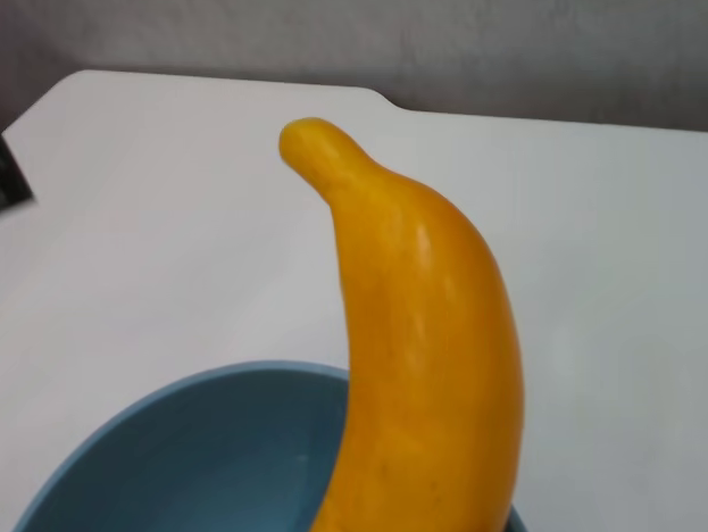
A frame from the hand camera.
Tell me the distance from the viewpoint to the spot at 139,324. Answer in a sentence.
The spot at 139,324 has a depth from the camera of 46.6 cm.
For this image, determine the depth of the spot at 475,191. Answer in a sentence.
The photo places the spot at 475,191 at a depth of 45.3 cm.
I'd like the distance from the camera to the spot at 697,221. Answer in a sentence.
Looking through the camera, the spot at 697,221 is about 38.3 cm away.
